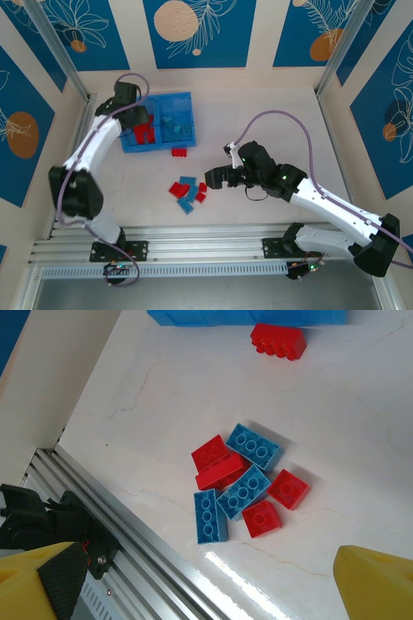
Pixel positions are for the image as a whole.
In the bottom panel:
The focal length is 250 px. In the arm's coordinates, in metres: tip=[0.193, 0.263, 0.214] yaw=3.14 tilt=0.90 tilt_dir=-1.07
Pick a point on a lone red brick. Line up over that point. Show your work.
Lone red brick: pixel (279, 339)
Where the gripper would land: (310, 546)
Gap right in the picture ~ -0.004 m
Gap up in the picture ~ 0.236 m
Picture right, in the arm's axes = (cos(yaw), sin(yaw)) = (cos(3.14), sin(3.14)) = (-1.000, 0.002)
Picture up, in the arm's axes = (-sin(yaw), cos(yaw)) = (-0.002, -1.000)
Move = gap right * picture right + gap up * picture up = -0.004 * (-1.000, 0.002) + 0.236 * (-0.002, -1.000) = (0.004, -0.236) m
Target = tip + move = (0.193, 0.263) + (0.004, -0.236) = (0.197, 0.027) m
Length of the move = sqrt(0.004**2 + (-0.236)**2) = 0.236 m
Lined up before the move (within 0.02 m)? 0.236 >= 0.02, so no
